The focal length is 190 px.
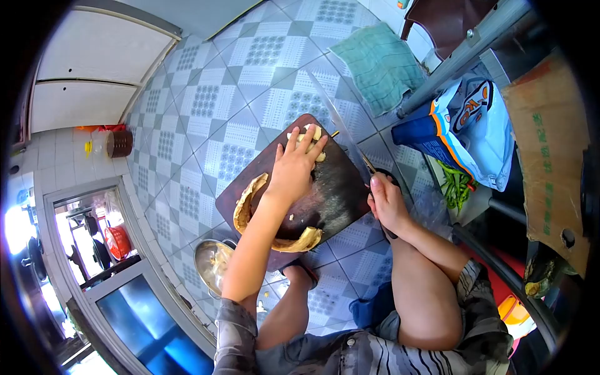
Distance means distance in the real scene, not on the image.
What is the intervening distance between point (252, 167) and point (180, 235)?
25.75 inches

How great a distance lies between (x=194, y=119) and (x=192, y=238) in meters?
0.54

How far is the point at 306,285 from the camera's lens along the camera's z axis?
0.59 metres

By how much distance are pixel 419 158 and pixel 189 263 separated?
1.10 m

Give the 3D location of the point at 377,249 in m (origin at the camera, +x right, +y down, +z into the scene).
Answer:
(0.247, 0.187, 0.586)

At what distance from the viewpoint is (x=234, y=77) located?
1.918ft

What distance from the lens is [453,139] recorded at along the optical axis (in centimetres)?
23.4

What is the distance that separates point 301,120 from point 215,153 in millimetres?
411

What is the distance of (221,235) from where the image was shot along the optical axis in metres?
0.74

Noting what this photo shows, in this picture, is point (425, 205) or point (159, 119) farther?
point (159, 119)

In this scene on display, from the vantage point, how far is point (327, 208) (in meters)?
0.43

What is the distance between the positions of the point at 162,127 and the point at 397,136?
0.98 m

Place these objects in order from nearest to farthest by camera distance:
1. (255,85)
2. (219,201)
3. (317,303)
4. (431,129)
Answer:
(431,129) < (219,201) < (255,85) < (317,303)

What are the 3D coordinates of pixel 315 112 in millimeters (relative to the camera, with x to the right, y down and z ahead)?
(37, -244, 547)

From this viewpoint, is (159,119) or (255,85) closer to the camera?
(255,85)

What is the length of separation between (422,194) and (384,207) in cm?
31.1

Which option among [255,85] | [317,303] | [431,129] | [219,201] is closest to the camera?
[431,129]

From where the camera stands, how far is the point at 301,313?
41.4cm

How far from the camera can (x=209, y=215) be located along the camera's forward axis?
0.72 meters

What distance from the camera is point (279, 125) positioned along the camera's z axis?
577 millimetres

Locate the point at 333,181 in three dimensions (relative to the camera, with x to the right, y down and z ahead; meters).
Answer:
(0.066, -0.025, 0.416)

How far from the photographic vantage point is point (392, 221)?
31.1 cm

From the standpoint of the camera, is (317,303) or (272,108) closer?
(272,108)
